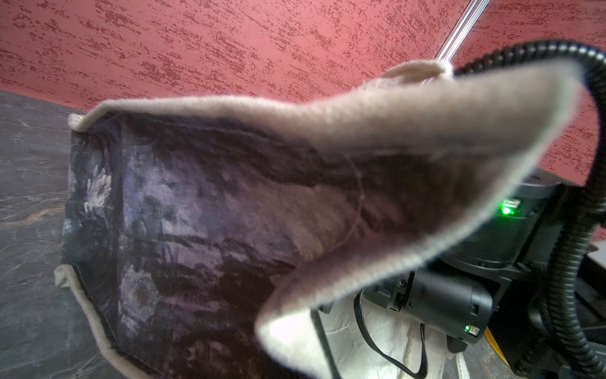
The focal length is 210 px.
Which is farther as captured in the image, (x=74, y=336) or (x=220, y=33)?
(x=220, y=33)

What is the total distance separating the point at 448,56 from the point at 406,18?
24.6 centimetres

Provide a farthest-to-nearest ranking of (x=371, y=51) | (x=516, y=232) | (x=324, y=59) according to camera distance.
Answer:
1. (x=371, y=51)
2. (x=324, y=59)
3. (x=516, y=232)

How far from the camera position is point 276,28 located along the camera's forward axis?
0.49 m

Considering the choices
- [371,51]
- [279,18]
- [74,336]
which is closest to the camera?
[74,336]

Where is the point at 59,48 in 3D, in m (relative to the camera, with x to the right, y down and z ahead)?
(-0.426, -0.230, 0.373)

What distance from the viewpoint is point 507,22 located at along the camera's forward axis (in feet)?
2.06

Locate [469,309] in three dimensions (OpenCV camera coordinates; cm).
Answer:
(11.0, 7.5, 13.9)

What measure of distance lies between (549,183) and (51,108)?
2.135 feet

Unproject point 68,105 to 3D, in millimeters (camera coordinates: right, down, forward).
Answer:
(-459, -153, 417)

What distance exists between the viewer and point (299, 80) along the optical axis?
578 millimetres

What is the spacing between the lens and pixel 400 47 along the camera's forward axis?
0.66 m

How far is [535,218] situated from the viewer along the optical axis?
0.401ft

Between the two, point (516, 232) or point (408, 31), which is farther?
point (408, 31)

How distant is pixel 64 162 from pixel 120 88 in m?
0.21

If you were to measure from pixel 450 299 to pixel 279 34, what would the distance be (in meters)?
0.56

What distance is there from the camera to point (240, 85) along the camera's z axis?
20.74 inches

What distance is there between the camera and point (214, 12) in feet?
1.40

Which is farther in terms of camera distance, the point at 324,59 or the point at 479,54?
the point at 479,54

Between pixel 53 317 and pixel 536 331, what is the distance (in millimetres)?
356

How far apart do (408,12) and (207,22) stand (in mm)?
546

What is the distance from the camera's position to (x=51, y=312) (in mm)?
183

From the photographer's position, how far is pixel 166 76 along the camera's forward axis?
1.501 feet
